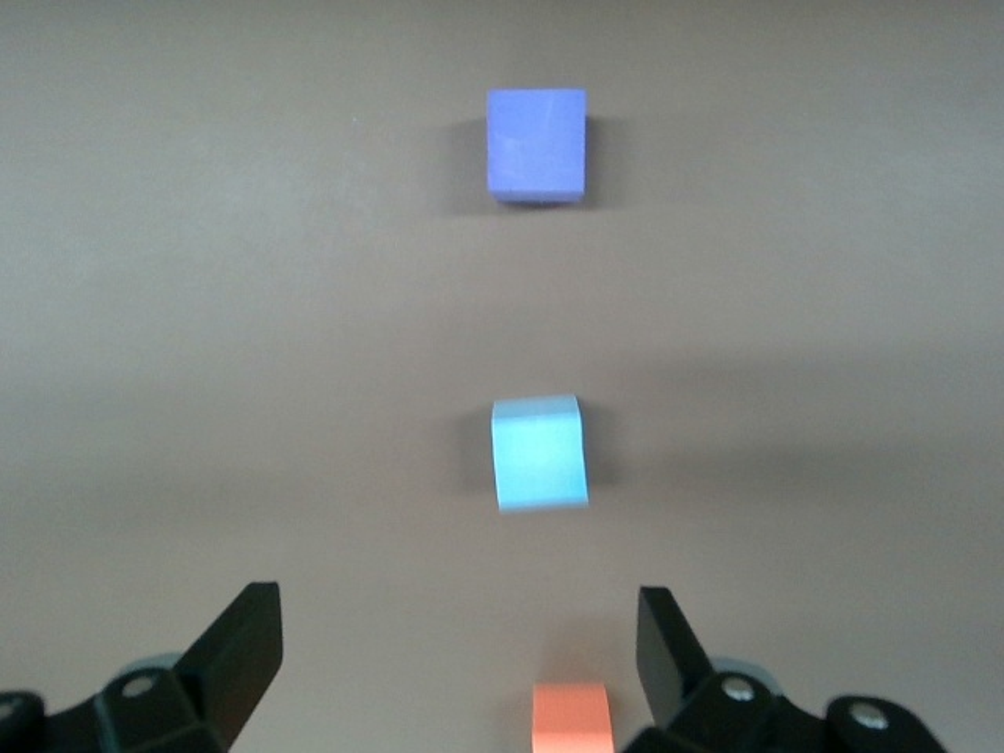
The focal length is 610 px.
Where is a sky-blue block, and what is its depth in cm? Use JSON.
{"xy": [538, 454], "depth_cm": 41.0}
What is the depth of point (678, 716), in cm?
10.2
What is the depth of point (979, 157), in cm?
41.4
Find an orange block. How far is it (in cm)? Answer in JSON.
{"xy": [570, 712], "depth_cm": 47.8}
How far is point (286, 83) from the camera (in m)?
0.430
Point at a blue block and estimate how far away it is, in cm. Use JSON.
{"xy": [535, 124], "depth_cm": 37.1}
